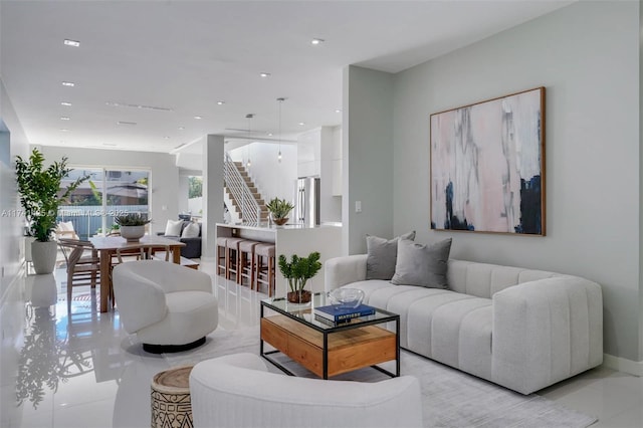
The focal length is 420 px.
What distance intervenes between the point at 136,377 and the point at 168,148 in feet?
31.6

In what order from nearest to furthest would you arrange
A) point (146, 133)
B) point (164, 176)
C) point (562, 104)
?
1. point (562, 104)
2. point (146, 133)
3. point (164, 176)

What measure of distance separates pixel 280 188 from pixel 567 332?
924 centimetres

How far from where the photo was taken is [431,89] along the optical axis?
15.7 ft

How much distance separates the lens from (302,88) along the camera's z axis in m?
5.82

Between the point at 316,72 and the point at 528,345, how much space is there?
3761mm

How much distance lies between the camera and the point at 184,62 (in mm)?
4730

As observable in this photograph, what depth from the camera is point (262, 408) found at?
1163 millimetres

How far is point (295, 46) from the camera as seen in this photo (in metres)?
4.25

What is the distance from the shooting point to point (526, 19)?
3.73 metres

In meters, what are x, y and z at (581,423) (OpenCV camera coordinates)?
(1.47, 1.19, 2.40)

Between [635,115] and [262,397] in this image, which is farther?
[635,115]

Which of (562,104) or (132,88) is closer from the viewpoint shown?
(562,104)

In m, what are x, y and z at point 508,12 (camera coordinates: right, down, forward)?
(1.58, -1.70, 3.58)

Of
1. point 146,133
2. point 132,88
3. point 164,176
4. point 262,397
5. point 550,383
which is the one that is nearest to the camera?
point 262,397

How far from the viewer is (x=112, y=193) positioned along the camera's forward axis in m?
12.1

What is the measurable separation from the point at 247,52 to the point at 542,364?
12.6 ft

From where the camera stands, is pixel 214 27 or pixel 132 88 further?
pixel 132 88

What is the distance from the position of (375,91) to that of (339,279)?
7.62 ft

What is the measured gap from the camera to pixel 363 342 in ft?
9.45

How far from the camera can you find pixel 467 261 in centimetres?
418

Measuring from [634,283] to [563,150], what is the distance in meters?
1.16

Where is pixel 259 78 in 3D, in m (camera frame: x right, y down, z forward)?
(-0.78, -1.71, 5.35)
